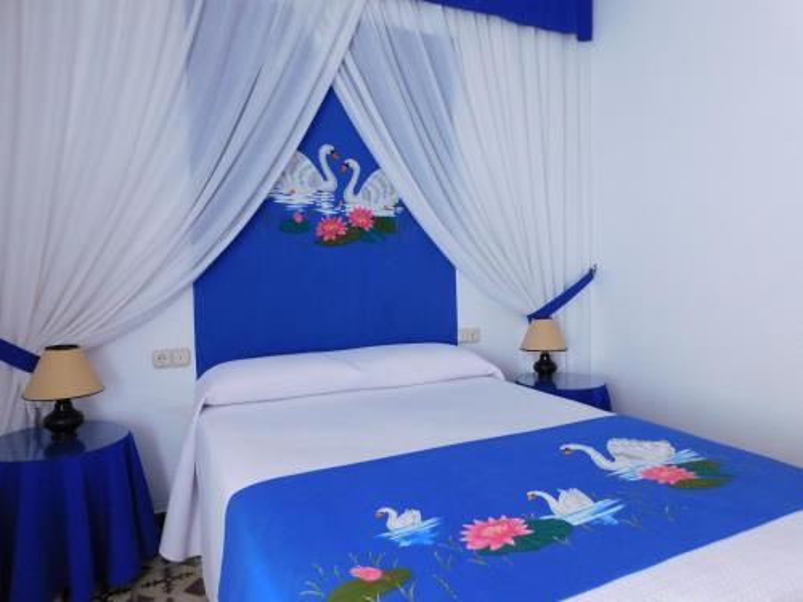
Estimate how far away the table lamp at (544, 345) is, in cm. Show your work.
Opposite edges: (545, 318), (545, 381)
Actual size: about 33.5 cm
Size in the image = 381 - 318 = 63 px
Focal length: about 580 px
Depth = focal length * actual size / size in the image = 580 * 33.5 / 63 = 308.4 cm
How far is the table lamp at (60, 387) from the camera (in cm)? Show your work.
Opposite edges: (85, 352), (43, 423)
Actual size: about 30.1 cm
Size in the image = sqrt((85 - 43)^2 + (423 - 352)^2) = 82 px
Depth = focal length * actual size / size in the image = 580 * 30.1 / 82 = 212.9 cm
